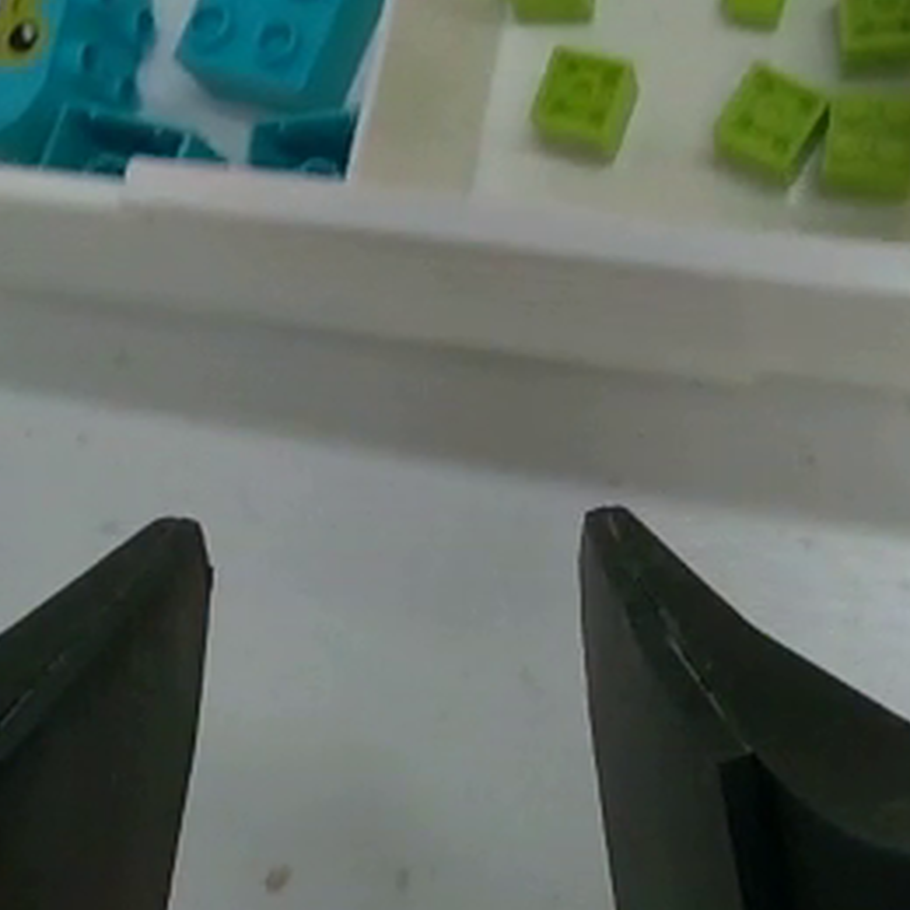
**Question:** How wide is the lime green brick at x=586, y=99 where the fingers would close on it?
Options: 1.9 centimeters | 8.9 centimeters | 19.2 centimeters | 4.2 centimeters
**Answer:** 1.9 centimeters

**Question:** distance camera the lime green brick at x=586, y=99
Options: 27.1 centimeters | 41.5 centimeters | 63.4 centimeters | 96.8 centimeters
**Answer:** 27.1 centimeters

